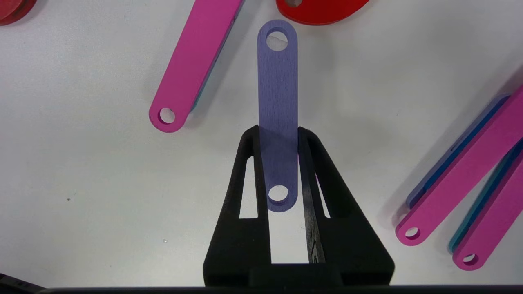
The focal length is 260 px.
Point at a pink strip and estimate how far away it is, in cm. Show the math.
Position in the image: (192, 65)
Edges: (173, 52), (211, 70)
Span in the image = √((211 - 173)² + (70 - 52)²) = 42 px
Real span ≈ 2.1 cm
Distance = focal length · real span / span in the image = 260 · 2.1 / 42 = 13.0 cm
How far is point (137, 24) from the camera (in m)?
0.14
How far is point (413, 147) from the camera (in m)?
0.17
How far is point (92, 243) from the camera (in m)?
0.19
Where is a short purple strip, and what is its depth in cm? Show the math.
Position in the image: (278, 94)
Edges: (277, 19), (278, 212)
Span in the image = √((278 - 277)² + (212 - 19)²) = 193 px
Real span ≈ 9.1 cm
Distance = focal length · real span / span in the image = 260 · 9.1 / 193 = 12.3 cm
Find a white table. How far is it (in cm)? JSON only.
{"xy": [82, 196], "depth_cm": 17.6}
